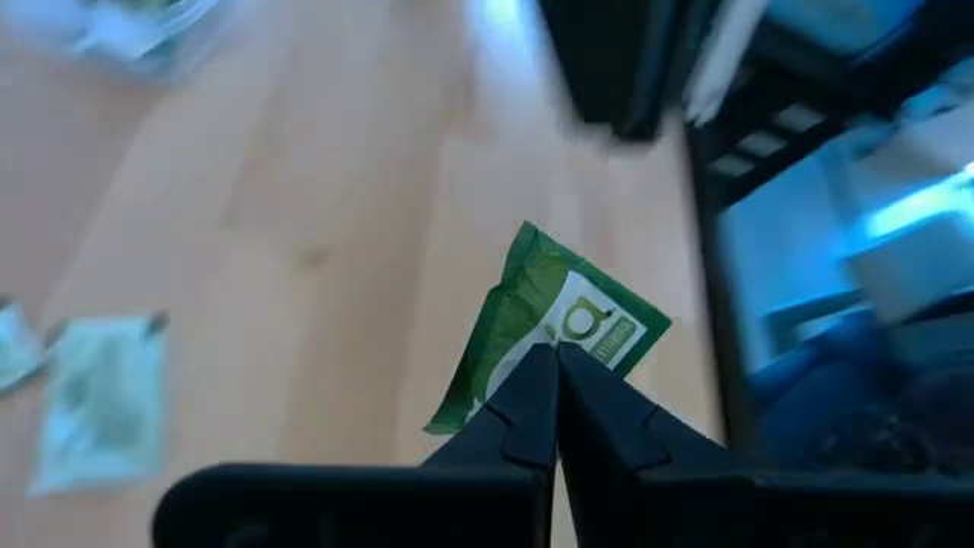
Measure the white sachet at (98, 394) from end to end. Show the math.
Actual size ~ 6.2 cm
Opposite edges: (96, 485), (100, 319)
Size in pixels = sqrt((100 - 96)**2 + (485 - 319)**2) = 166 px
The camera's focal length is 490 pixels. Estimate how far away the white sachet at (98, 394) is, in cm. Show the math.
Distance from the camera = focal length * actual size / size in pixels = 490 * 6.2 / 166 = 18.3 cm
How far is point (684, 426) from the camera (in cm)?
6.8
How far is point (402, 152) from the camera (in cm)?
28.3
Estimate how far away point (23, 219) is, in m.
0.20
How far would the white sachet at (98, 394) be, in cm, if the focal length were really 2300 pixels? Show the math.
Distance from the camera = focal length * actual size / size in pixels = 2300 * 6.2 / 166 = 85.9 cm
